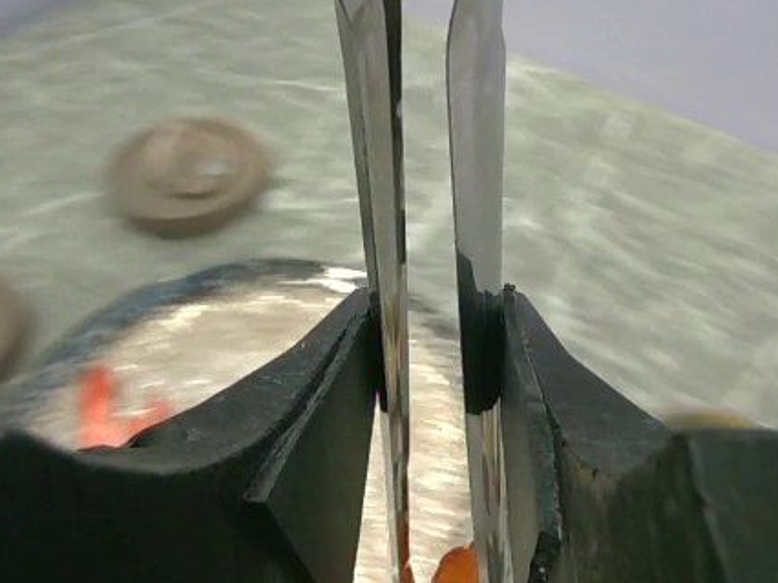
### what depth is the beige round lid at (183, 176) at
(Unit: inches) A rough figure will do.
About 21 inches.

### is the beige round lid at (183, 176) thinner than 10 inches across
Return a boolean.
True

